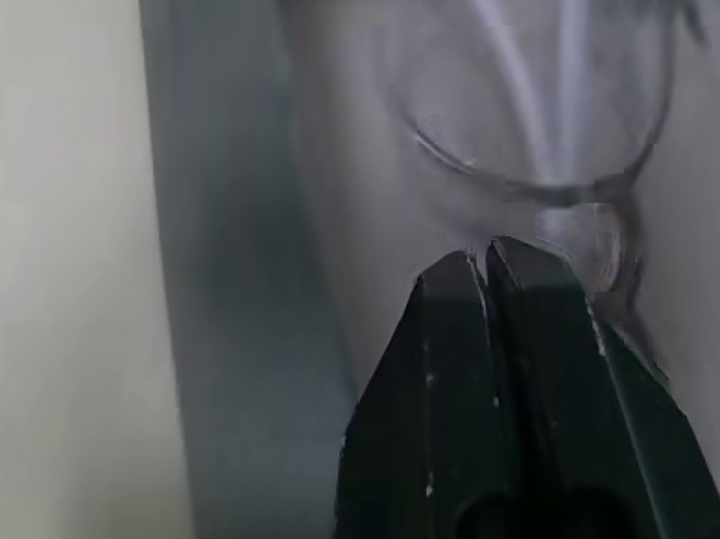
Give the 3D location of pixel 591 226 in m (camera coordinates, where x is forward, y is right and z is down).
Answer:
(0.127, 0.041, -0.008)

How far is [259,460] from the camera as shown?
0.292ft

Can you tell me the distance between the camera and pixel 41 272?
10.6 cm

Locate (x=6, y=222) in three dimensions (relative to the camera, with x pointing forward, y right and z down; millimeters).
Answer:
(107, -50, -7)

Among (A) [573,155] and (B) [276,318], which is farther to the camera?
(A) [573,155]

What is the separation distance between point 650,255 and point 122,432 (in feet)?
0.290

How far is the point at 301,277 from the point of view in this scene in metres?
0.090

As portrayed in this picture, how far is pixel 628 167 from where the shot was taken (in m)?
0.126

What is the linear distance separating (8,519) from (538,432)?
0.236 ft

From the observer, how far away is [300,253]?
0.092m

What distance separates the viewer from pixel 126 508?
10.1 centimetres

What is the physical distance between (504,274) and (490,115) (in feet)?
0.191

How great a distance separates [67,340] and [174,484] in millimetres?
25

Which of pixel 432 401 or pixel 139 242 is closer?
pixel 432 401

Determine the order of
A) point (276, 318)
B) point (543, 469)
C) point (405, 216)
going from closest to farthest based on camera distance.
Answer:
point (543, 469), point (276, 318), point (405, 216)

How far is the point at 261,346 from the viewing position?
0.091 m

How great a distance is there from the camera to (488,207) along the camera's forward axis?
0.123 meters
